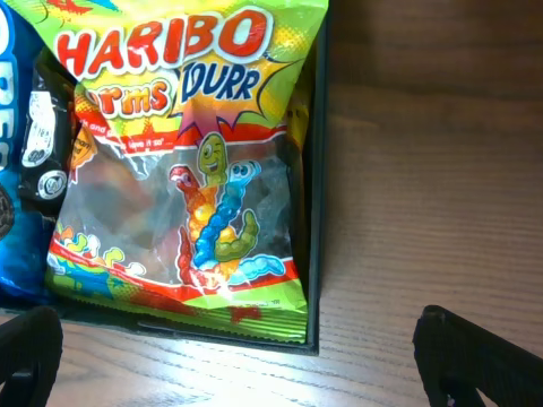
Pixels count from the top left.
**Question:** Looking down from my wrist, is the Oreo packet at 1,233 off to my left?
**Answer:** Yes.

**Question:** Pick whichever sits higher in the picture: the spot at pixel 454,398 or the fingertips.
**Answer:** The fingertips are higher in the picture.

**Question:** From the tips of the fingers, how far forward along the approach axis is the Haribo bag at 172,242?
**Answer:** The Haribo bag at 172,242 is 6.6 centimeters ahead.

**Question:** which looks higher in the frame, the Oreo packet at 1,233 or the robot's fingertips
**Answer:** The Oreo packet at 1,233 is higher in the frame.

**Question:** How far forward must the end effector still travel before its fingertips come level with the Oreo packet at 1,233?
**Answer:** 8.2 centimeters more.

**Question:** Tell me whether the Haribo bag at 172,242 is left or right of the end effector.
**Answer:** Left, that's it.

